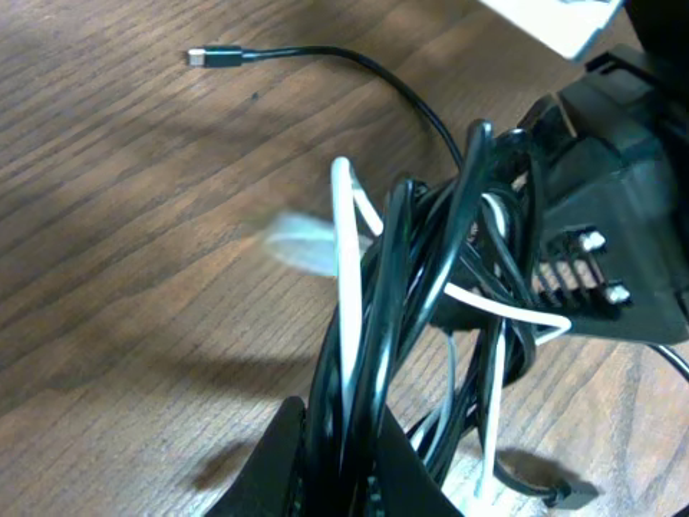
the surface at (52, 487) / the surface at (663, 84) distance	23.9cm
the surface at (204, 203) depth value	21.2cm
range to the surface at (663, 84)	13.0cm
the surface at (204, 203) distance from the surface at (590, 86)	15.9cm
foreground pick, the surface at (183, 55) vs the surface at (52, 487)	The surface at (52, 487)
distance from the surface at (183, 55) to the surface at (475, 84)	16.7cm
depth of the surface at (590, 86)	15.3cm
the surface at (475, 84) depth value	28.0cm
